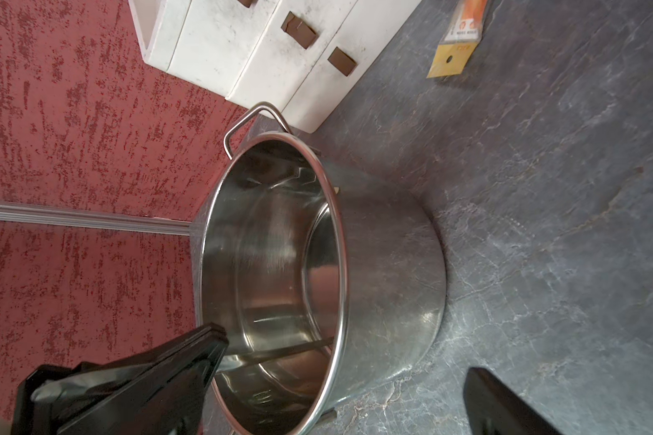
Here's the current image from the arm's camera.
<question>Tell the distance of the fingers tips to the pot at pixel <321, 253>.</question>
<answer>32.5 centimeters</answer>
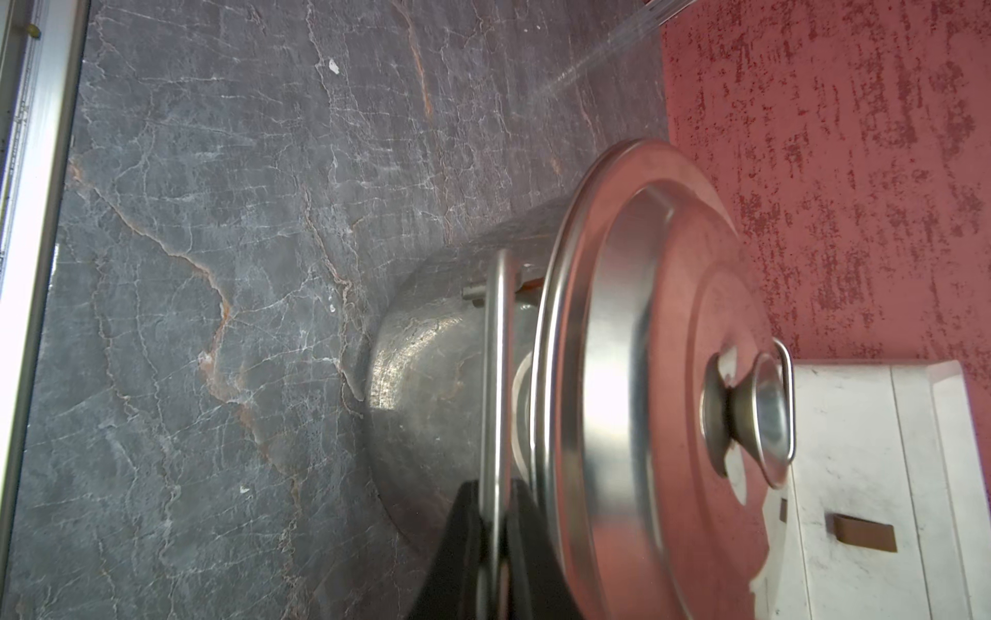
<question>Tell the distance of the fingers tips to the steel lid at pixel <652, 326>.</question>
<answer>7.3 centimeters</answer>
